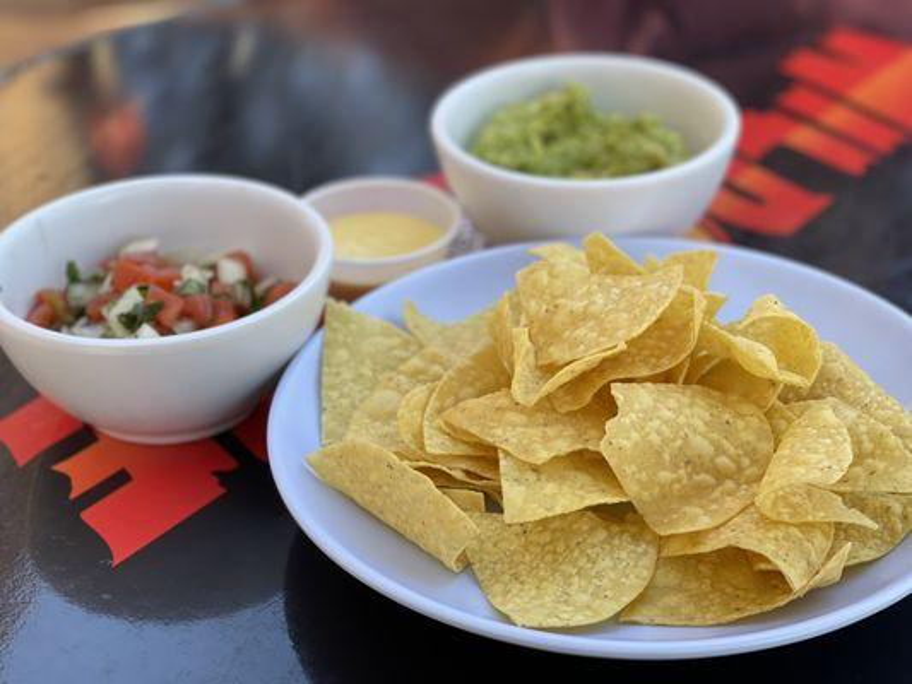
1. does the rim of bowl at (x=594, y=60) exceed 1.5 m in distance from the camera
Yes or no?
no
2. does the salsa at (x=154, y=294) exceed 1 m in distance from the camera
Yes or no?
no
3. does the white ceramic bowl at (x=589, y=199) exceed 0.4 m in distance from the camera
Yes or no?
yes
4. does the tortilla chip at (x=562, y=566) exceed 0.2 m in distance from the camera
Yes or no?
yes
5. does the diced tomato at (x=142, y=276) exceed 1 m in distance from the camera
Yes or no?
no
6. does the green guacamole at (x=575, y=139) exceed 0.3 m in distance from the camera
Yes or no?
yes
